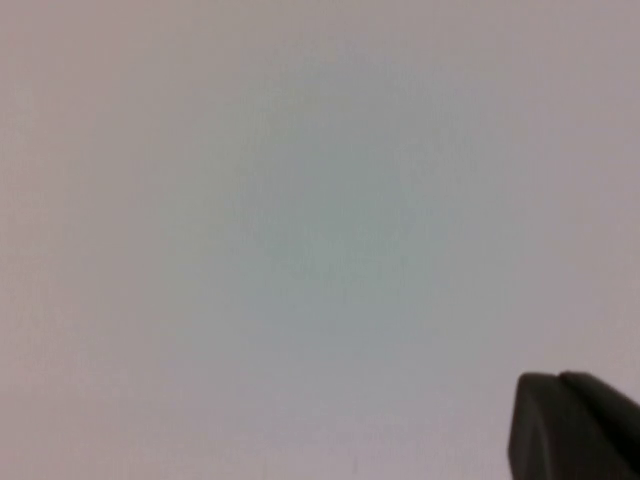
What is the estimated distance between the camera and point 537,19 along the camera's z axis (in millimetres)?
324

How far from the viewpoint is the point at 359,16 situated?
328 mm

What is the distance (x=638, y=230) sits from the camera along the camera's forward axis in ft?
1.09

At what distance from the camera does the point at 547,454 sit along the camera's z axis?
9.3cm

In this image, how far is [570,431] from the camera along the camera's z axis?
0.301 feet

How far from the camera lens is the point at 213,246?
35.1cm

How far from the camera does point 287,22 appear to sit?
0.33m

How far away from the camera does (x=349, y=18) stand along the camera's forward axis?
32.8 centimetres

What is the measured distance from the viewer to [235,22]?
329mm
